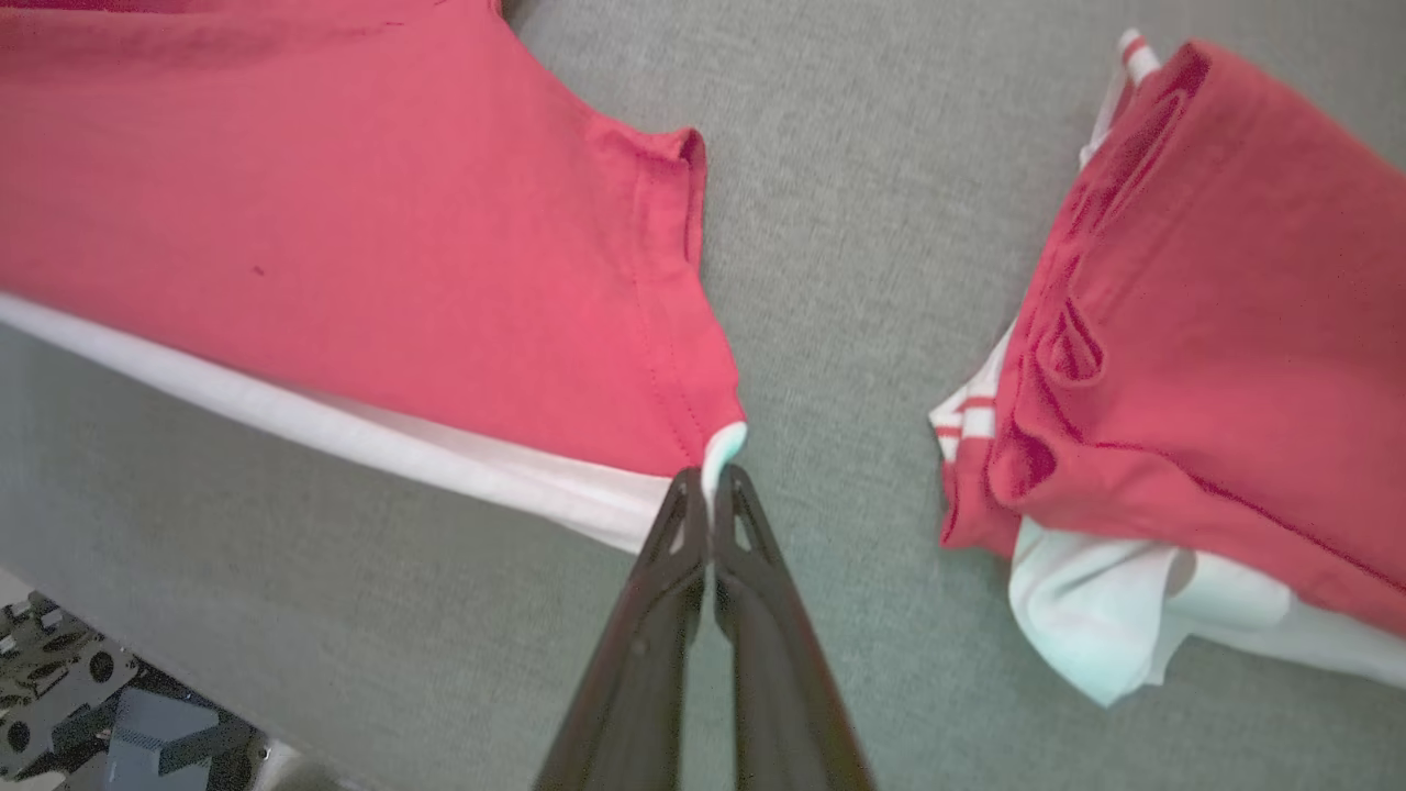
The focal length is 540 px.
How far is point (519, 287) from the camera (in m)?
0.173
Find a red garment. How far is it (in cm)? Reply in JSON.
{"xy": [1203, 391], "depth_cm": 14.6}
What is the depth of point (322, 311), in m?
0.177
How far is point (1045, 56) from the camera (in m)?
0.188
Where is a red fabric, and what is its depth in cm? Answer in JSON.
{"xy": [320, 190], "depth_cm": 18.5}
